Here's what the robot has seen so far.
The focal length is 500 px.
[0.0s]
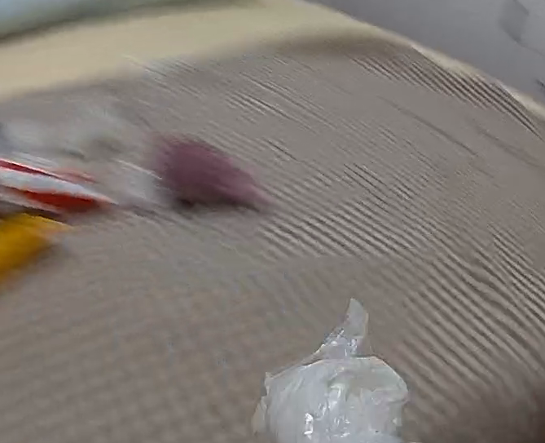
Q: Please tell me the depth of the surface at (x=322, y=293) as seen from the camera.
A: 35.8 centimetres
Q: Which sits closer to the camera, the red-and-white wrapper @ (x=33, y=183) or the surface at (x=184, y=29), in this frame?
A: The red-and-white wrapper @ (x=33, y=183)
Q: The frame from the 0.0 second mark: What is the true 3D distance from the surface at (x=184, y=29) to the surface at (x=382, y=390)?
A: 109.0 centimetres
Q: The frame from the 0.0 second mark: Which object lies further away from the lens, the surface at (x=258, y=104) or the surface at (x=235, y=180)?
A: The surface at (x=258, y=104)
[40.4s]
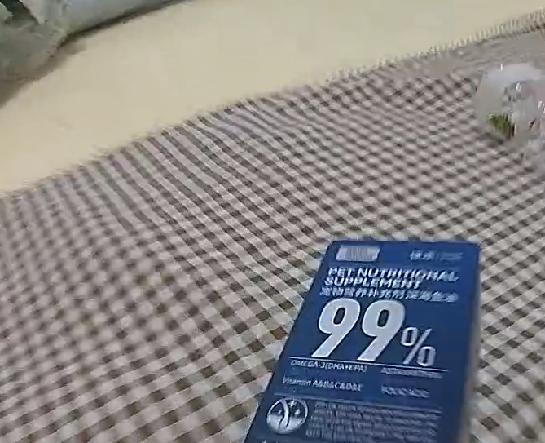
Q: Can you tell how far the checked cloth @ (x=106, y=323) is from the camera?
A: 24.9 centimetres
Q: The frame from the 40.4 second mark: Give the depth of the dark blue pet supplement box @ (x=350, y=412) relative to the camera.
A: 12.8 centimetres
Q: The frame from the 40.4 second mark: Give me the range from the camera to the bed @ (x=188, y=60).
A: 58.6 centimetres
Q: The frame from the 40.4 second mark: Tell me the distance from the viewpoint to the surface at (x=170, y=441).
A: 19.1 centimetres
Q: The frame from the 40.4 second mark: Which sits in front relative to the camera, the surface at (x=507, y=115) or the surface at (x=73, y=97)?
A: The surface at (x=507, y=115)
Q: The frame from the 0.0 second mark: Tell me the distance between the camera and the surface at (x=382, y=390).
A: 12.5 centimetres
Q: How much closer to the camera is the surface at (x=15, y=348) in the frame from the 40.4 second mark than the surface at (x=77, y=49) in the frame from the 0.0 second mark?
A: 69.1 centimetres
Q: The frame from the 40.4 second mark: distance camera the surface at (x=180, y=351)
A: 22.9 centimetres
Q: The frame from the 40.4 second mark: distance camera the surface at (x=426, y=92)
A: 45.2 centimetres
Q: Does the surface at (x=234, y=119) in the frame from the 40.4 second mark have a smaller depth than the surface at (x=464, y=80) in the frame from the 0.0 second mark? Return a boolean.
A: True
